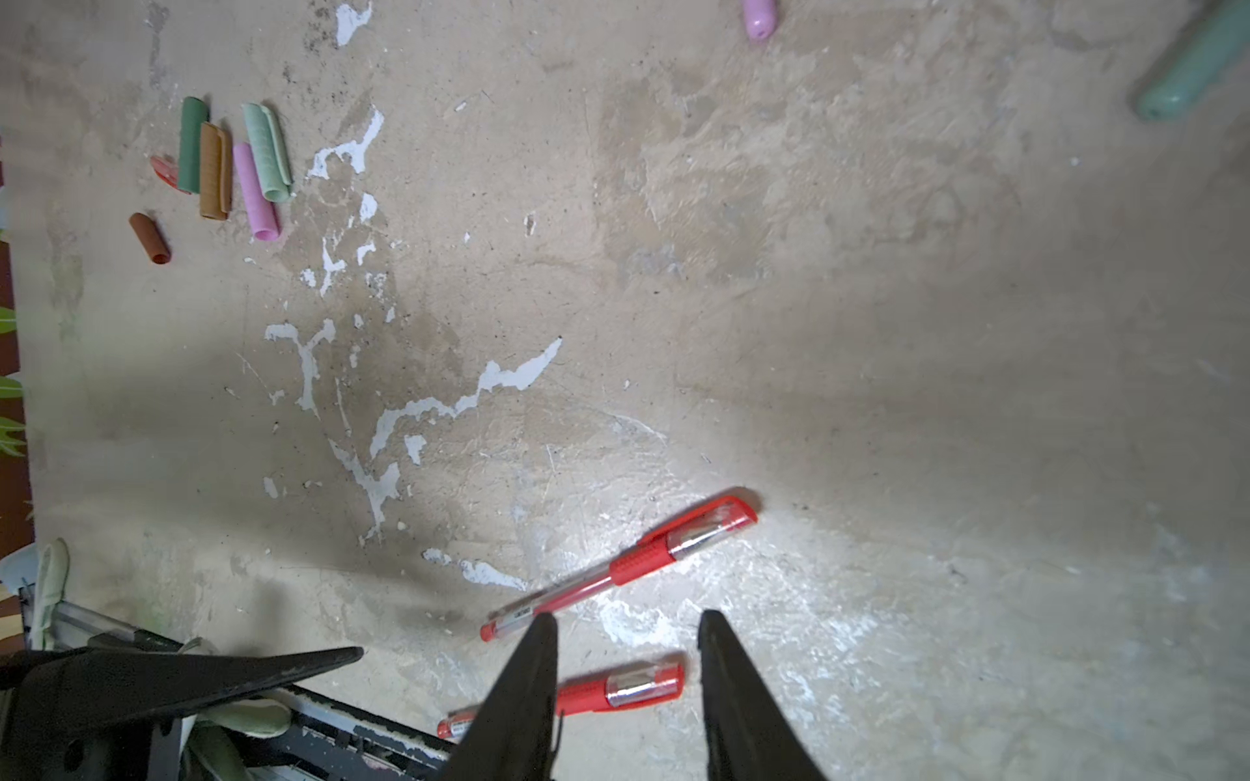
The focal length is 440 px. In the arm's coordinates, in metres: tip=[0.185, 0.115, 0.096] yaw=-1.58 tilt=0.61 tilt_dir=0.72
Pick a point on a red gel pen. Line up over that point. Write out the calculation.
Red gel pen: pixel (722, 516)
Going straight down, the gripper lands at: (714, 525)
Gap right in the image ≈ 0.003 m
Gap up in the image ≈ 0.003 m
Image right, in the arm's axes = (cos(yaw), sin(yaw)) = (cos(-1.58), sin(-1.58)) = (-0.009, -1.000)
Image up, in the arm's axes = (-sin(yaw), cos(yaw)) = (1.000, -0.009)
Move = gap right · image right + gap up · image up = 0.003 · (-0.009, -1.000) + 0.003 · (1.000, -0.009) = (0.003, -0.003) m
Goal = tip + move = (0.185, 0.115) + (0.003, -0.003) = (0.188, 0.112) m
Distance to move = √(0.003² + (-0.003)²) = 0.004 m
Already lined up (within 0.02 m)? 0.004 < 0.02, so yes
